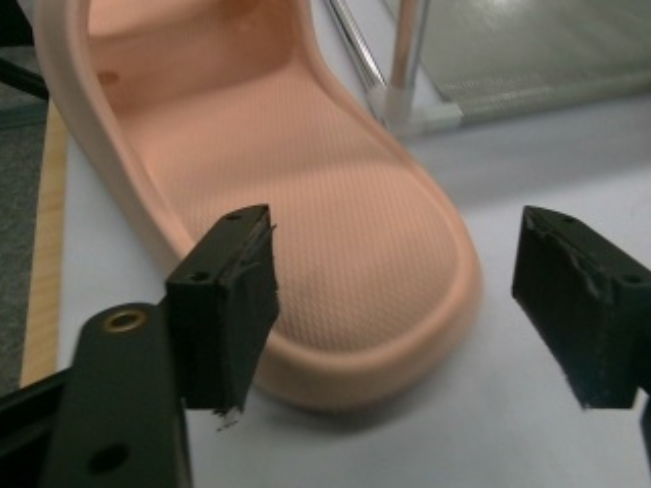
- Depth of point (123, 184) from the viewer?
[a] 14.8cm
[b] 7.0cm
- [a]
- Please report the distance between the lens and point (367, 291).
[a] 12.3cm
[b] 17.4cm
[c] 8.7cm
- [a]
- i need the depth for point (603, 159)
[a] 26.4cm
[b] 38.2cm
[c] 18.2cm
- [c]
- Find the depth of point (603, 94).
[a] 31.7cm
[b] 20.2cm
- [b]
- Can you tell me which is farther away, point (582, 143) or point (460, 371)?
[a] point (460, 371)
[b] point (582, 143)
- [b]
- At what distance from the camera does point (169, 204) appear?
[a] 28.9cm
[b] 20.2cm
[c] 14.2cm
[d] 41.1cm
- [c]
